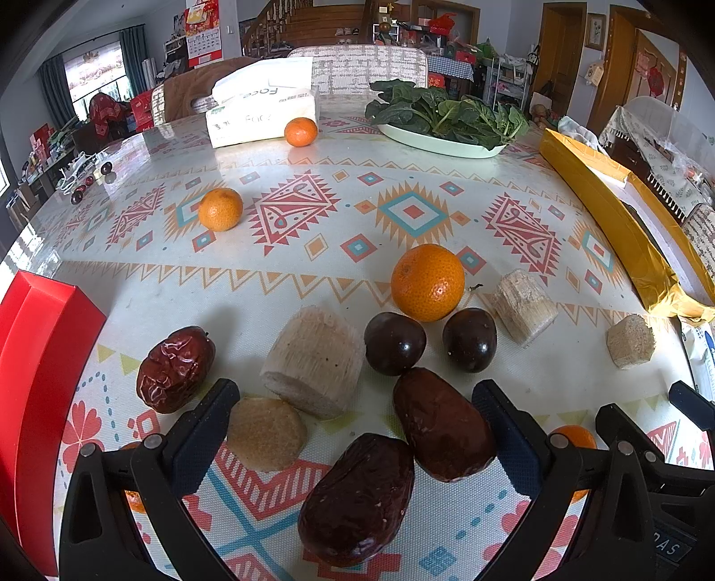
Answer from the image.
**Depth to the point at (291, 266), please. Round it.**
16 cm.

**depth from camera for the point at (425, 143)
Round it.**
25 cm.

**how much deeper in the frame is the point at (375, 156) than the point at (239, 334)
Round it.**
12 cm.

